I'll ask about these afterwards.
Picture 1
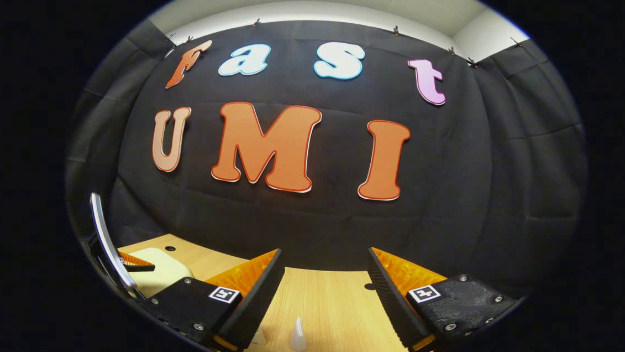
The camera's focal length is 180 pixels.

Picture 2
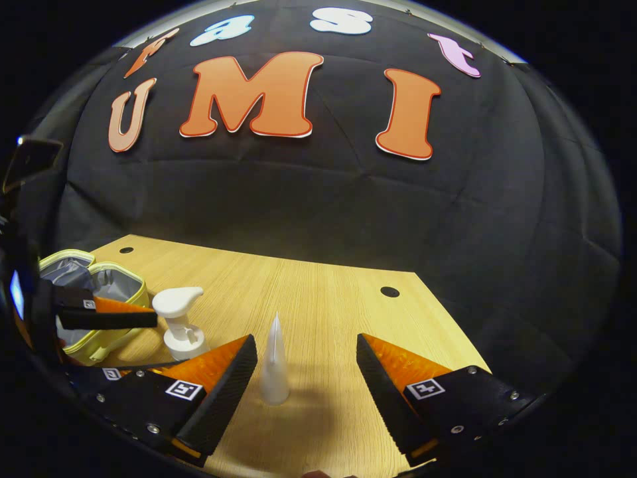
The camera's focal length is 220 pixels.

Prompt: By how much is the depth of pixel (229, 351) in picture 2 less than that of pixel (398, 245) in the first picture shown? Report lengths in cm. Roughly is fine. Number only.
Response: 48

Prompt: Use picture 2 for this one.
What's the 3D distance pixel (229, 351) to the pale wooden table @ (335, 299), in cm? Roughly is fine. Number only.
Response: 37

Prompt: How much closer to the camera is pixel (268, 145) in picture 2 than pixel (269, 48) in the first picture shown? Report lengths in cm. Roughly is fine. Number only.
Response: 10

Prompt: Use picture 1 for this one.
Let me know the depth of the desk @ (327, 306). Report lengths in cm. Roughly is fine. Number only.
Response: 40

